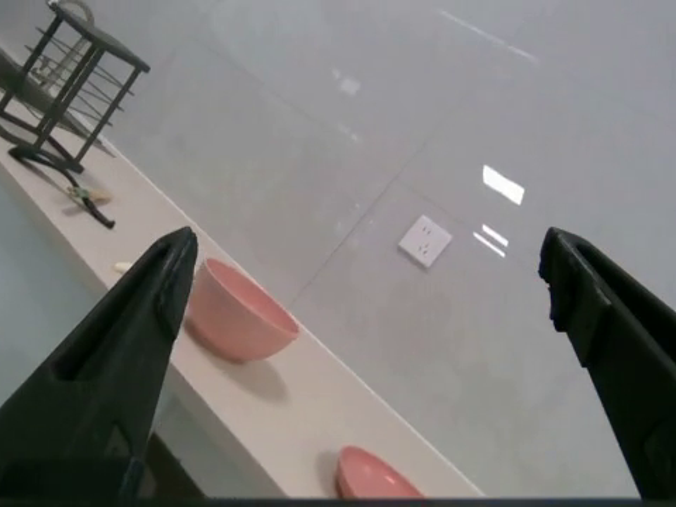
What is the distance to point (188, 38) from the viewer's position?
4.412ft

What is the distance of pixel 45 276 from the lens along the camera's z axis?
529 mm

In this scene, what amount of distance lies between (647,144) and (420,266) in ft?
1.623

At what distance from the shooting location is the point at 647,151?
0.872 m

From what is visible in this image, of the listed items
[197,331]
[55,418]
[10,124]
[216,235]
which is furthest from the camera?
[216,235]

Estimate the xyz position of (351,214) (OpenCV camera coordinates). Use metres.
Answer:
(0.030, -0.088, 1.051)

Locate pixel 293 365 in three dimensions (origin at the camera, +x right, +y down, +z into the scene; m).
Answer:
(-0.069, 0.175, 0.716)

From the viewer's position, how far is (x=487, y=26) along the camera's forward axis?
1032 mm

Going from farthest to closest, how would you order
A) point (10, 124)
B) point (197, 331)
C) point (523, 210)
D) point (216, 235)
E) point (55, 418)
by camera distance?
point (216, 235) > point (523, 210) > point (10, 124) > point (197, 331) > point (55, 418)

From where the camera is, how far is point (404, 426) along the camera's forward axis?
2.906 ft

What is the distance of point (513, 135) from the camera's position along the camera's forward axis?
3.159 feet

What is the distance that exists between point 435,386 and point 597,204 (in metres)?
0.474

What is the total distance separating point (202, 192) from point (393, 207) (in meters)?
0.523

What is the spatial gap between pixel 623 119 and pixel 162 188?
3.644 ft

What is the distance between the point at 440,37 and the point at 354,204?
44.3cm

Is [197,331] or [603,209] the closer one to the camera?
[197,331]

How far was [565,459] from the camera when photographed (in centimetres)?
81.0

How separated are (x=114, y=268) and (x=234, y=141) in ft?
2.485

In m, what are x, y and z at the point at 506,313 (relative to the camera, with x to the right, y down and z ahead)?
(0.329, 0.118, 0.895)

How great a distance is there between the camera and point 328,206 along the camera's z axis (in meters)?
1.076

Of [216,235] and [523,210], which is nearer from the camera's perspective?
[523,210]

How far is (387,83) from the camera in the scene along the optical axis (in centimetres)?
108.7

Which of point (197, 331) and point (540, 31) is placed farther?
point (540, 31)
